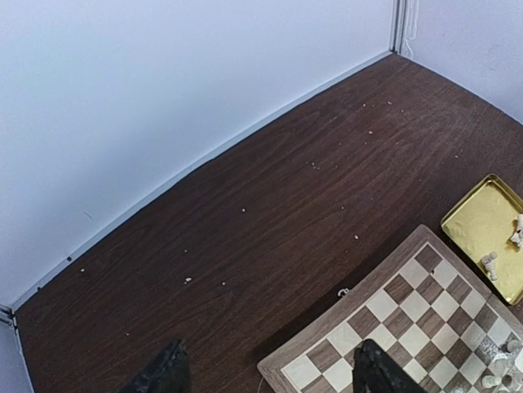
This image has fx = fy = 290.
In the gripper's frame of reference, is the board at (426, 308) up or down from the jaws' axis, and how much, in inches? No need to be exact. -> 6 down
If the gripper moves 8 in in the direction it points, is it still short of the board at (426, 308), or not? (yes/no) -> No
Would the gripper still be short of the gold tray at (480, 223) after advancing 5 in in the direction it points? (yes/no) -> Yes
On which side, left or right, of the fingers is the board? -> right
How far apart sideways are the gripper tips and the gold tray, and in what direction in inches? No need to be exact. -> 13 right
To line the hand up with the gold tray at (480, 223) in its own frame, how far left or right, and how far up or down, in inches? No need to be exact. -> 13 right and 4 down
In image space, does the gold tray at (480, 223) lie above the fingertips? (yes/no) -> Yes
